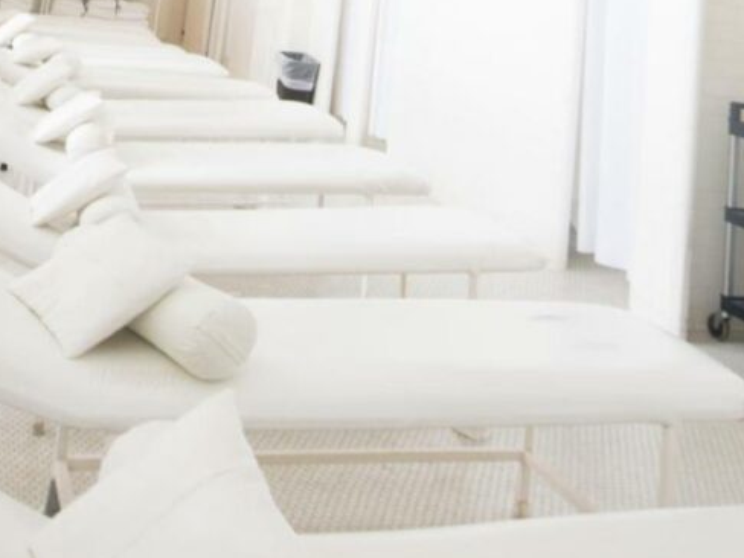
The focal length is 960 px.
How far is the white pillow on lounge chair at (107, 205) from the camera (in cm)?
239.5
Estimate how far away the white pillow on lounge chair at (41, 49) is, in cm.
526.6
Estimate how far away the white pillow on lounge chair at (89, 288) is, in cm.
179.7
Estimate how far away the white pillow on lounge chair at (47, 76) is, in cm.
439.8
